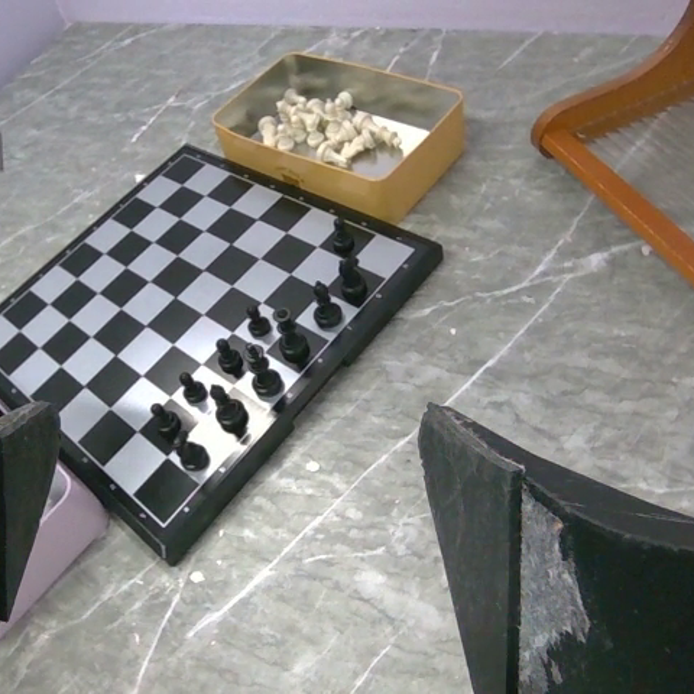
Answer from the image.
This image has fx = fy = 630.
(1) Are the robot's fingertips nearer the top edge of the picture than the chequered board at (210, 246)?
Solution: No.
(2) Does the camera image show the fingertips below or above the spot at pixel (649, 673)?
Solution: Above.
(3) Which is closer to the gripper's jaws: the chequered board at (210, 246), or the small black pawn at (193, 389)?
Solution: The small black pawn.
